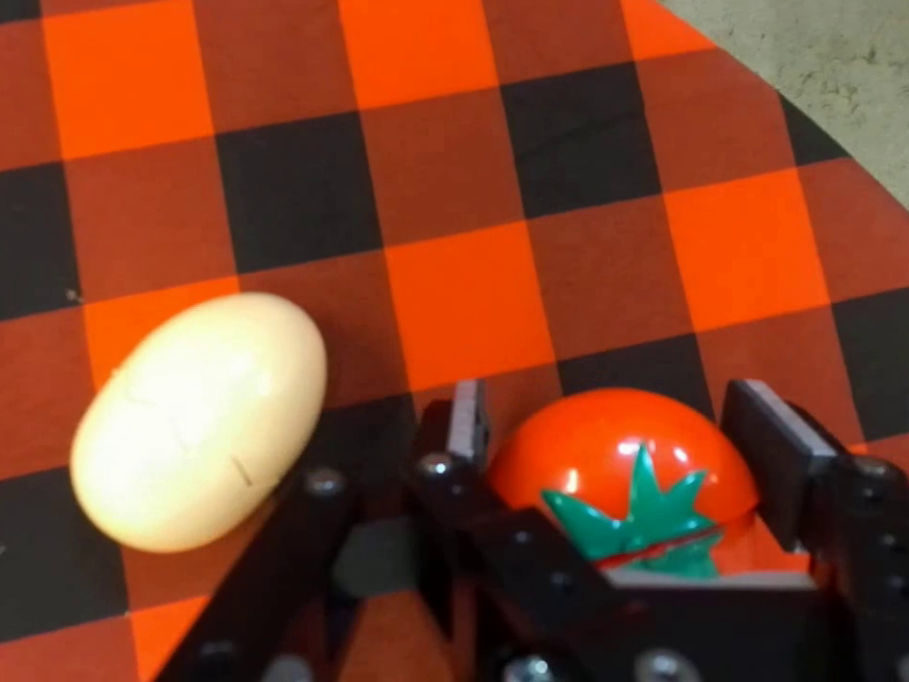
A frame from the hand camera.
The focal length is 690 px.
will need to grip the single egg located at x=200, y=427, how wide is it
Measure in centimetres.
4.5 centimetres or so.
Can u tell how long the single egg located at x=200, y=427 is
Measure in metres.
It's about 0.065 metres long.
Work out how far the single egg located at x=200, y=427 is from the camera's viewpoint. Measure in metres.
Estimated at 0.150 metres.
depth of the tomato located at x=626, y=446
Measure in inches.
Depth: 5.5 inches.
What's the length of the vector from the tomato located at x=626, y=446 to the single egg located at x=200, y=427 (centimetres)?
The distance is about 9.1 centimetres.
